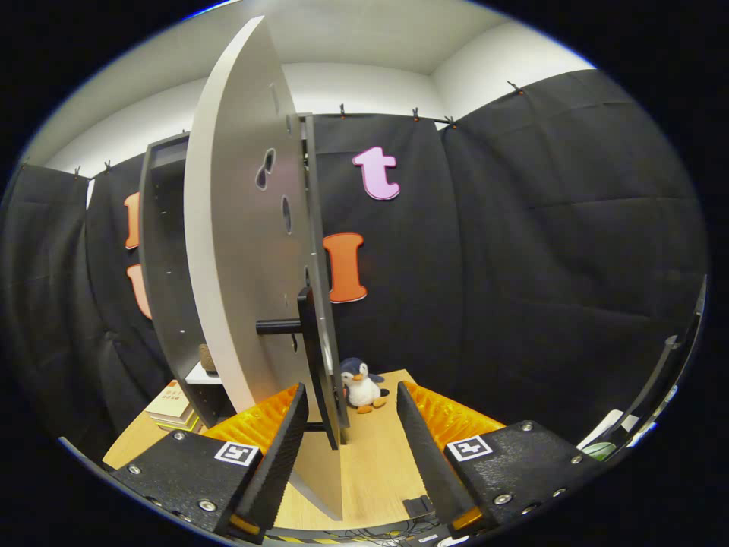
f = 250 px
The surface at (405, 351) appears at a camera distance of 1016 millimetres.
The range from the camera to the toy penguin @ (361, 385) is 726 millimetres.
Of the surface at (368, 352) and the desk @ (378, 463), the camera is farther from the surface at (368, 352).
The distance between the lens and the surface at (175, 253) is 473 millimetres.
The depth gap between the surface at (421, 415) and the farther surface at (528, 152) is 492 millimetres.
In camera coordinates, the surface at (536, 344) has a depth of 682 millimetres.
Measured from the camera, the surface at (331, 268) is 950 millimetres away.
